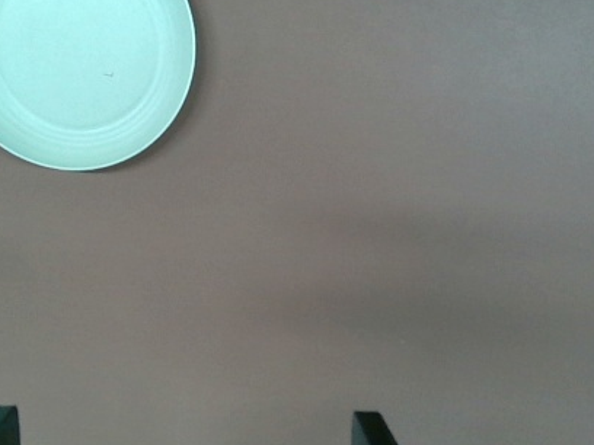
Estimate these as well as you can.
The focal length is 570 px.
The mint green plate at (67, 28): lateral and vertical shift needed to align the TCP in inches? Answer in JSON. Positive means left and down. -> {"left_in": 5.2, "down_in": -7.5}
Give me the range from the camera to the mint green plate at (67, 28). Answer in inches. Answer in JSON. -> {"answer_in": 20.3}
